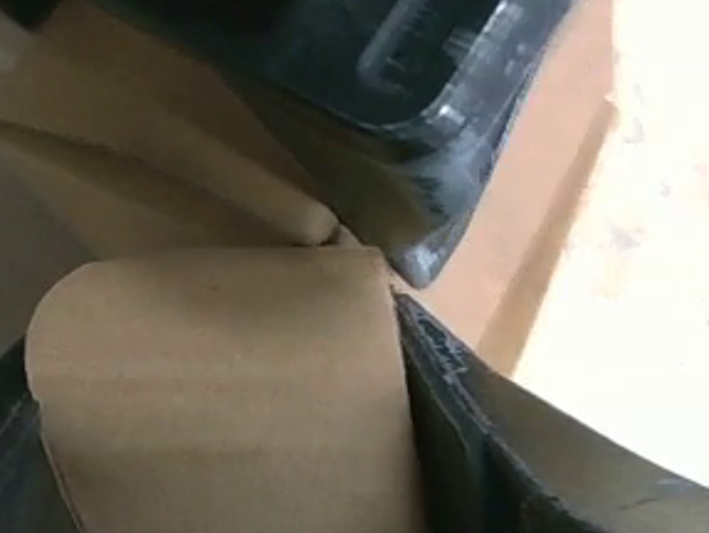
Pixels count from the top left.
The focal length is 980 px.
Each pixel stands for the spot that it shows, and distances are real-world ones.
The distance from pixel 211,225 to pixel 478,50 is 0.075 metres.
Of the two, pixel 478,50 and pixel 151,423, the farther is pixel 151,423.
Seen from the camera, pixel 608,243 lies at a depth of 0.340 metres.
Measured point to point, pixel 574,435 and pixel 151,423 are 0.042 metres apart.
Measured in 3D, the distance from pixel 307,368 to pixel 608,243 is 0.249 metres.
